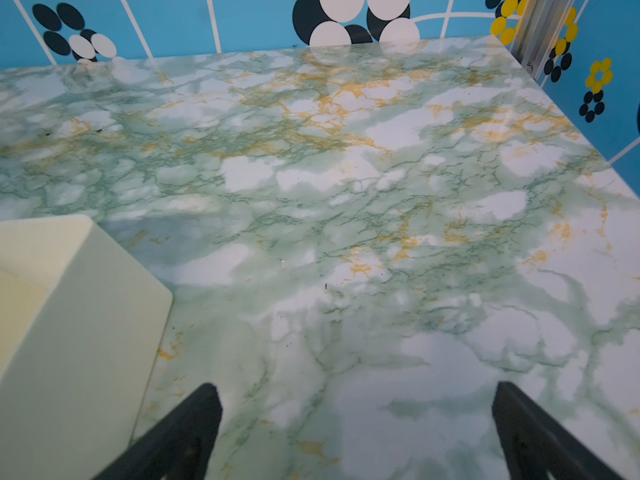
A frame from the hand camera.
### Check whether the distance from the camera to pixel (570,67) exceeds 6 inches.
Yep.

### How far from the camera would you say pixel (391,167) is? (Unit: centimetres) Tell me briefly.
Pixel (391,167) has a depth from the camera of 24.2 centimetres.

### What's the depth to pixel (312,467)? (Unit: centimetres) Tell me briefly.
The camera sees pixel (312,467) at a depth of 13.4 centimetres.

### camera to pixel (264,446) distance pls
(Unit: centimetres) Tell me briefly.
Pixel (264,446) has a depth from the camera of 14.1 centimetres.

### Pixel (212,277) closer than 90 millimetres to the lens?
Nope.

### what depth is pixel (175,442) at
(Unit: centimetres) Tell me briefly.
The camera is separated from pixel (175,442) by 7.8 centimetres.

